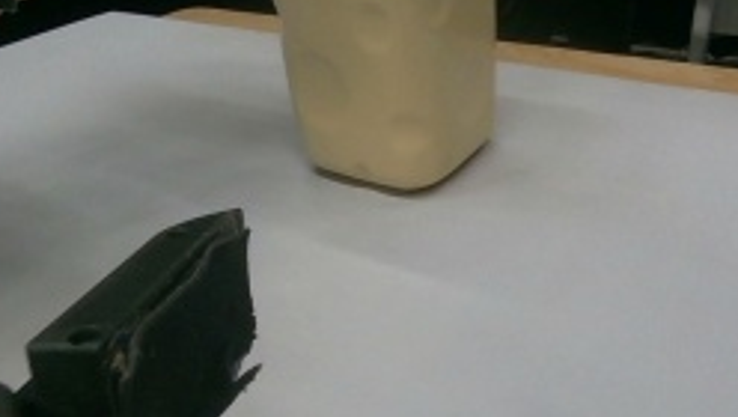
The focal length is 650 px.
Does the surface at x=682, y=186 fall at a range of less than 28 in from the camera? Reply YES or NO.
YES

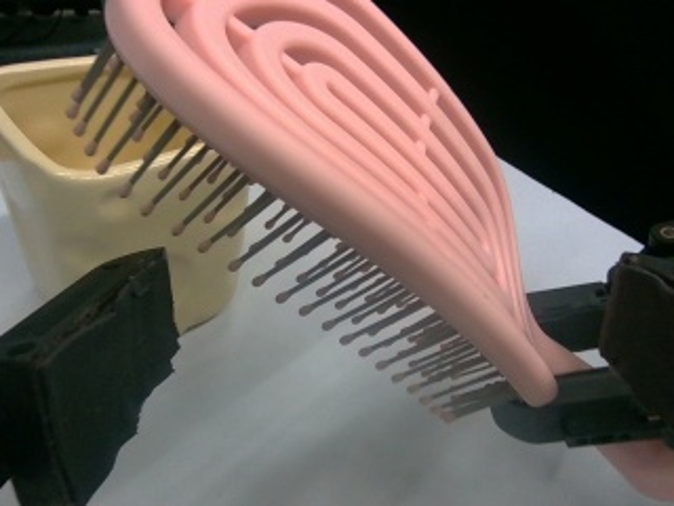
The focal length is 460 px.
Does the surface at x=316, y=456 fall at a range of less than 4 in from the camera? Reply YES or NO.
NO

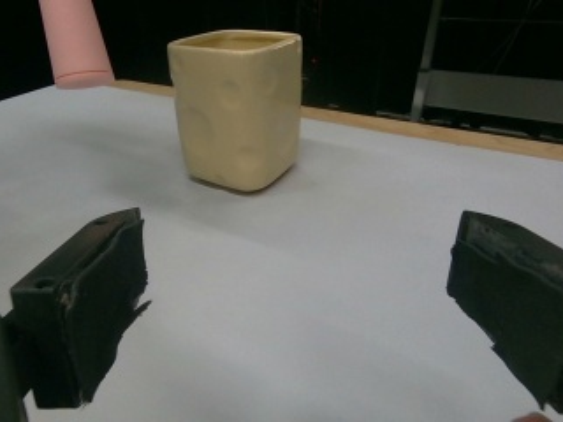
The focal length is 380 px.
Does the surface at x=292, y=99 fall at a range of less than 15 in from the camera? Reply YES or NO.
YES

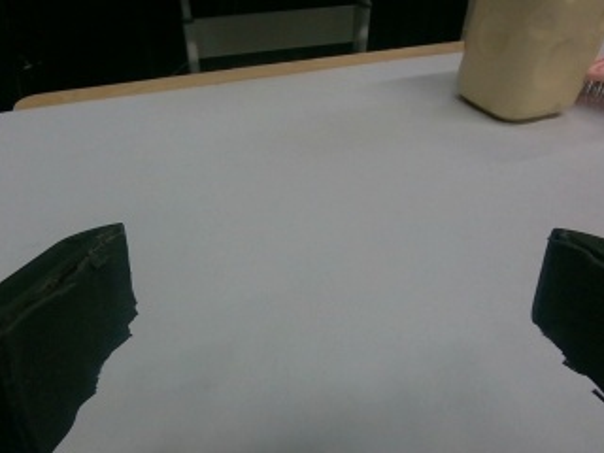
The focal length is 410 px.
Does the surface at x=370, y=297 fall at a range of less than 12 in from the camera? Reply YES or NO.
YES

